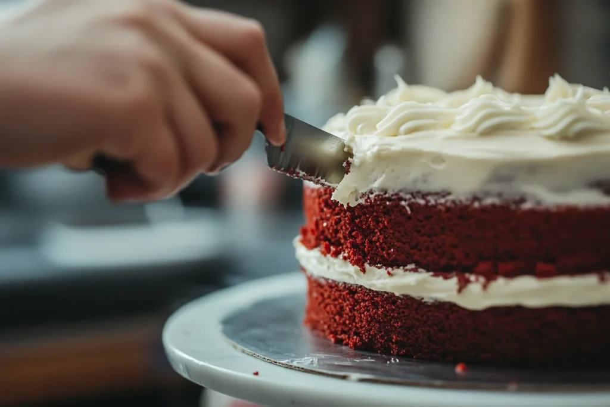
### What's the depth of the spot at pixel column 411, row 269 in this frame?
46.7cm.

### What's the range from the camera to the knife at column 286, row 158?
45.3cm.

### Say whether the spot at pixel column 1, row 73 sits closer to the lens than the spot at pixel column 376, row 289 does. Yes or no?
Yes.

### Roughly how far is the knife at column 286, row 158 from the spot at pixel column 1, row 73 in the actual scene?
15.2cm.

### Work out how far the spot at pixel column 378, row 335 is from the camera's viewpoint.
48.5cm.

### What's the straight distance from the spot at pixel column 411, row 269 over to the spot at pixel column 376, row 289?
2.4cm.

